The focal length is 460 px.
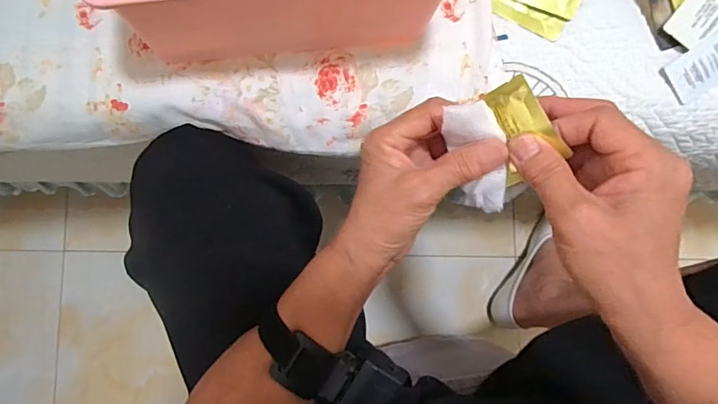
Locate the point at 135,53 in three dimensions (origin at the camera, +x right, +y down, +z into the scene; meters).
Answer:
(-0.181, -0.121, 0.346)

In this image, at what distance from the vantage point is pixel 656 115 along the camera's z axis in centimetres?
40.9

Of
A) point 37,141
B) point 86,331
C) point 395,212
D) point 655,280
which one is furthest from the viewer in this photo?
point 86,331

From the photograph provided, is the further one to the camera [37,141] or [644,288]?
[37,141]

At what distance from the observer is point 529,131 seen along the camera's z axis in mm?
302

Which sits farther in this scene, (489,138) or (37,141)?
(37,141)

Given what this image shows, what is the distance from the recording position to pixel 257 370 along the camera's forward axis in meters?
0.311

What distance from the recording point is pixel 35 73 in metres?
0.335

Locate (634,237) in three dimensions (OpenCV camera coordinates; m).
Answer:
(0.137, 0.017, 0.262)

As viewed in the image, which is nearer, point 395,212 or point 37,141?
point 395,212

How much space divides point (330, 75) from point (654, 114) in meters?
0.261

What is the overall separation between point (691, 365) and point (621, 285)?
0.048m

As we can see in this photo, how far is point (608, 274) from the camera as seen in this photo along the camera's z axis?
26.5 cm

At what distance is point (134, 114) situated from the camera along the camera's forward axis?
1.125 feet

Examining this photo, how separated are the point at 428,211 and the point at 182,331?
0.230 m

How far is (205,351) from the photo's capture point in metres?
0.383

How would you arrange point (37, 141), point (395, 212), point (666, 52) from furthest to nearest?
1. point (666, 52)
2. point (37, 141)
3. point (395, 212)

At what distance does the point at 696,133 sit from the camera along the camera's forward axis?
42.0 centimetres

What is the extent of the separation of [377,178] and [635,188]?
0.139 meters

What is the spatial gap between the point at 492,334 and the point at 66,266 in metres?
0.728

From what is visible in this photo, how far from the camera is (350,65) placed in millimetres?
364

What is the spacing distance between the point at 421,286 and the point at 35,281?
2.348 feet

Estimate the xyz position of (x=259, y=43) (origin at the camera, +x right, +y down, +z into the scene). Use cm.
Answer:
(-7.8, -12.3, 34.3)
